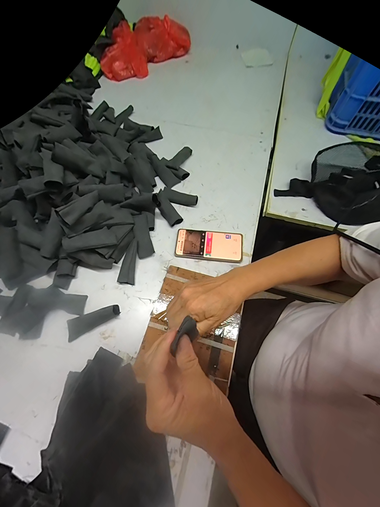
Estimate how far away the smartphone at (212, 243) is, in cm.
49.8
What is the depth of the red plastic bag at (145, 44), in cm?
83.5
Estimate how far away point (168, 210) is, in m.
0.522
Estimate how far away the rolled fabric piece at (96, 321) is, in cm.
42.3
